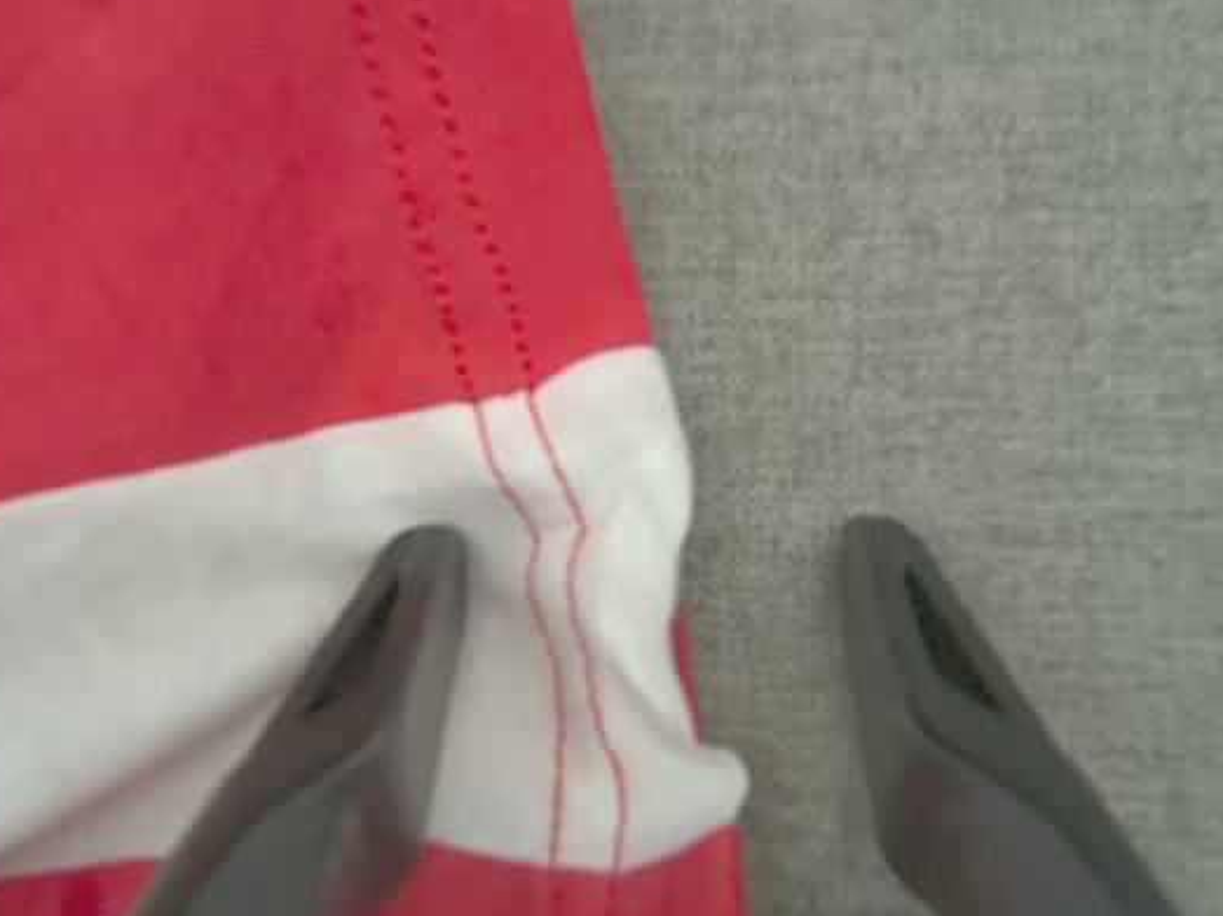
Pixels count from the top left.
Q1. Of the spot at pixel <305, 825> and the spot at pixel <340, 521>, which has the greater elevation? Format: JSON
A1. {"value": "spot at pixel <305, 825>"}

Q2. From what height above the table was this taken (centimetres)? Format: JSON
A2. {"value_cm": 9.7}

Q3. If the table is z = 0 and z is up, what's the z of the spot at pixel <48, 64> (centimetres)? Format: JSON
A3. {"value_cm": 1.7}

